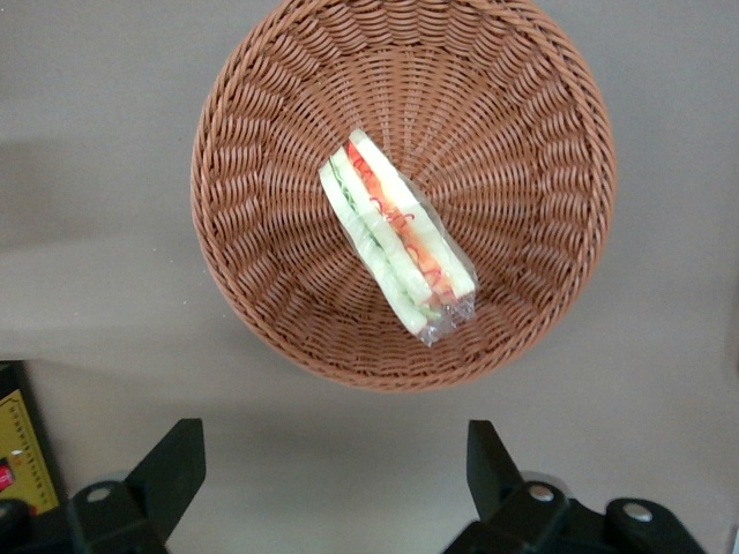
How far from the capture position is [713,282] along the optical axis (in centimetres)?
37.5

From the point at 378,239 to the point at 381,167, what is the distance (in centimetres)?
5.2

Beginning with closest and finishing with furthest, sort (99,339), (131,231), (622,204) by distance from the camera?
(622,204), (131,231), (99,339)

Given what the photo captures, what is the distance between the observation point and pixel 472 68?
321mm

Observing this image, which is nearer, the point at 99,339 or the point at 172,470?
the point at 172,470

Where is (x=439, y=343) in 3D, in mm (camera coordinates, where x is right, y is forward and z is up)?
(55, 369, -50)

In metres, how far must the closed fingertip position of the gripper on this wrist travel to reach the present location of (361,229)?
0.15

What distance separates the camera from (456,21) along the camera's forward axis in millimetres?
288

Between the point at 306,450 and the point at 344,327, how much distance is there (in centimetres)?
15.2

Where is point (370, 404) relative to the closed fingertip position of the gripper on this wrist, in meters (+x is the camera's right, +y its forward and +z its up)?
(0.010, 0.262, -0.063)

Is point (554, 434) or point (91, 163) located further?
point (554, 434)

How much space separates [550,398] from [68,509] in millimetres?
397

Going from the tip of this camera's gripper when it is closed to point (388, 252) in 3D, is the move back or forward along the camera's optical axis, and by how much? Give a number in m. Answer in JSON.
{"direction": "forward", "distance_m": 0.107}

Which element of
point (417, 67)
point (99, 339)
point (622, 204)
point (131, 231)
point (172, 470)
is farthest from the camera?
point (99, 339)

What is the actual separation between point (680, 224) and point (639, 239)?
3.3 cm

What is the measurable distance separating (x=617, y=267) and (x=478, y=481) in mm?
308

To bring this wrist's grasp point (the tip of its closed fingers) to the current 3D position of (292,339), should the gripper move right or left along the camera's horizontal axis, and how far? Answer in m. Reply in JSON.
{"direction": "left", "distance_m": 0.051}

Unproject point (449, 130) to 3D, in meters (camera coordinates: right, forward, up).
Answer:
(0.057, 0.330, 0.112)

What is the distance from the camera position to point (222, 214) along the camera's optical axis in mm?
328

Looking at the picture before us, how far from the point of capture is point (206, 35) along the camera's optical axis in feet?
1.08

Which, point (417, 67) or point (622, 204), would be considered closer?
point (417, 67)

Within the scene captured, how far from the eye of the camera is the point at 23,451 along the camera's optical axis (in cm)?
41.7

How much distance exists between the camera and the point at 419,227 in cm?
27.2

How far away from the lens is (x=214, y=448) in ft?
1.47

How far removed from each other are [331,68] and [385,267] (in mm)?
161

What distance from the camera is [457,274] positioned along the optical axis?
256mm

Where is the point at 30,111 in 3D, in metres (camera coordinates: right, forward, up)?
(-0.270, 0.352, 0.136)
